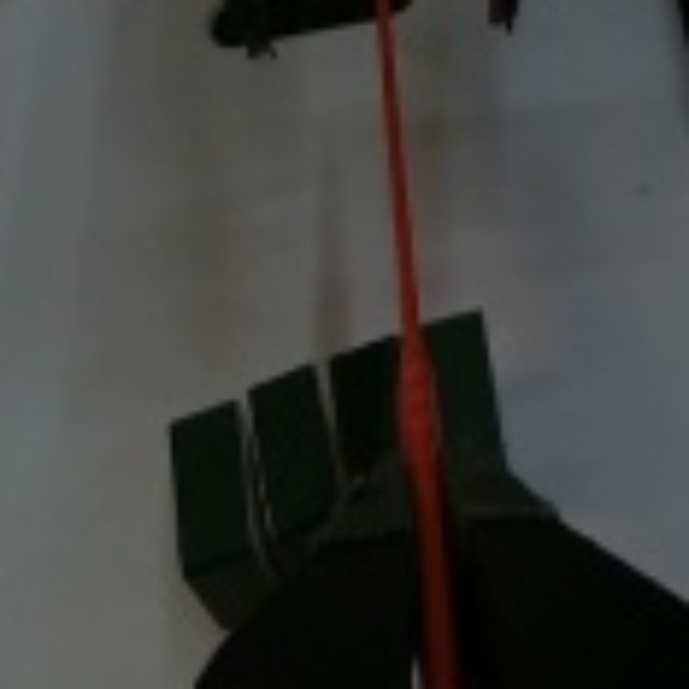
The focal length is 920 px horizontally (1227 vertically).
Comparing how far the point at (267, 491) and the point at (326, 609) are from the camera, the farther is the point at (267, 491).
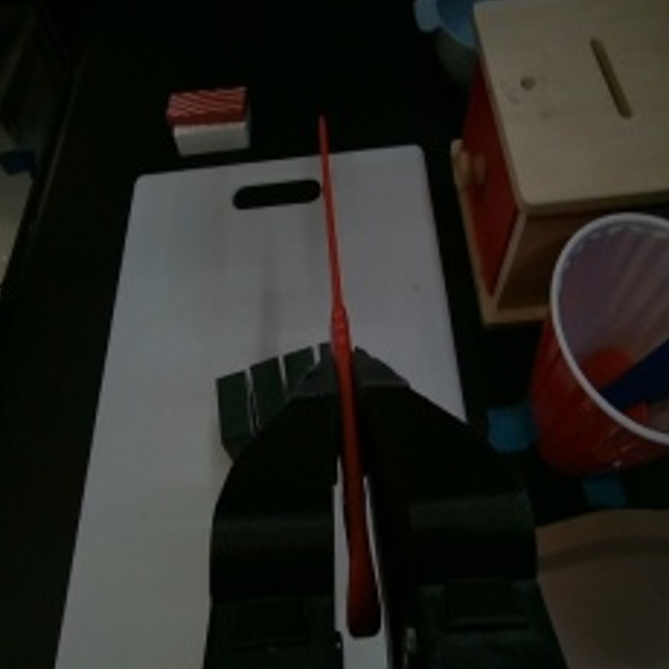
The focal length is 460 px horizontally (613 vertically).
Comparing how far the point at (109, 88) and the point at (306, 327) are from the camera, the farther is the point at (109, 88).
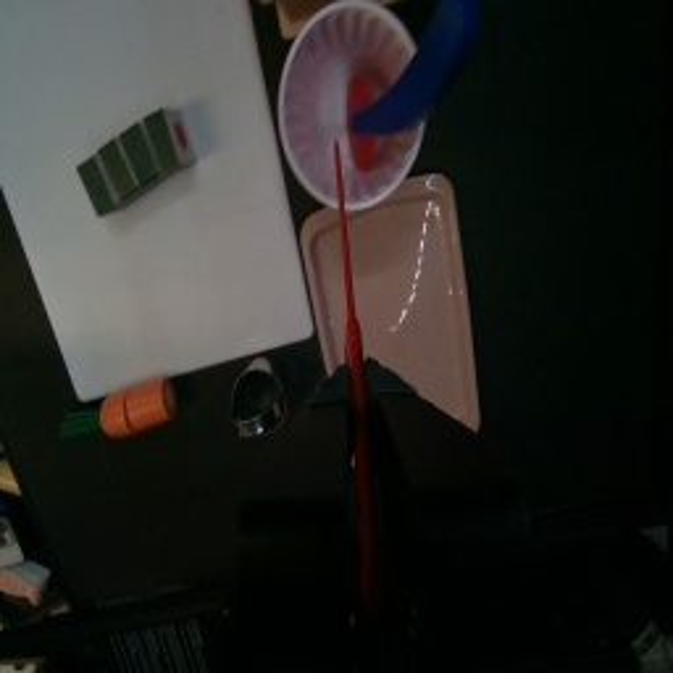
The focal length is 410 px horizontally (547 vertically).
Comparing how far the point at (17, 400) and the point at (261, 30) are from the camera, the farther is the point at (17, 400).
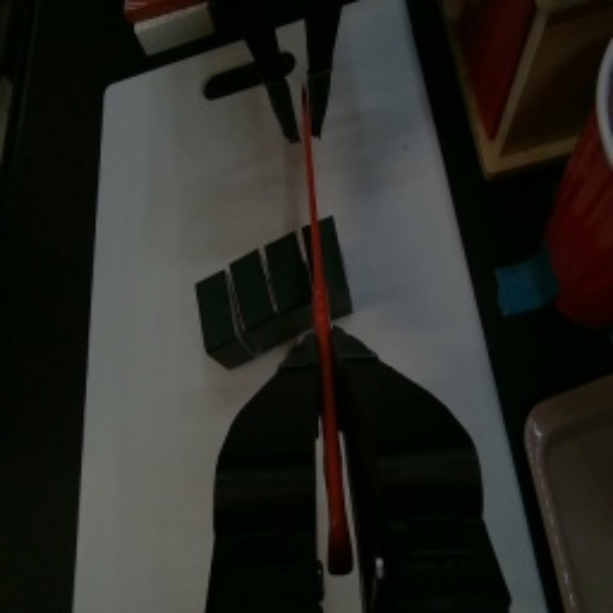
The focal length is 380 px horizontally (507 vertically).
Comparing how far the point at (544, 257) and the point at (592, 51) are from the camera, the farther is the point at (544, 257).
